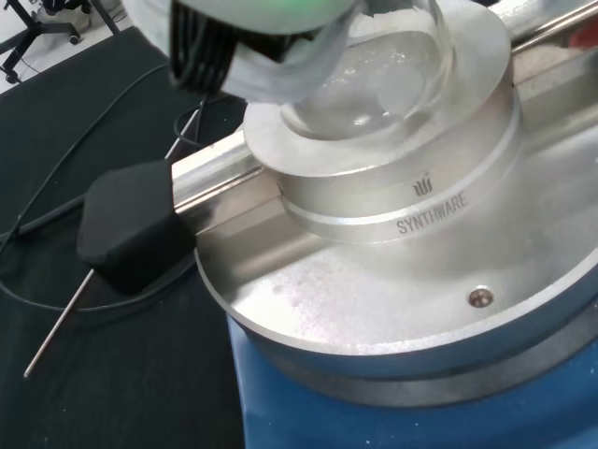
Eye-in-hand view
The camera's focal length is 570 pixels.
> Which has the lower depth value, the black knob at (127, 224) or point (116, 371)? Reply in plain English.
In this photo, of the black knob at (127, 224) and point (116, 371), the one closer to the camera is the black knob at (127, 224).
> How far does the camera sit from point (155, 219)? Reply in plain English.
The z-distance from the camera to point (155, 219) is 163 millimetres.
> Please tell me the depth of point (279, 226) as seen from the camera. Reply in plain English.
Looking through the camera, point (279, 226) is about 176 millimetres away.
> Which has the larger distance to the camera, point (426, 62) or point (121, 82)? Reply in plain English.
Of point (426, 62) and point (121, 82), the one sitting further away is point (121, 82).
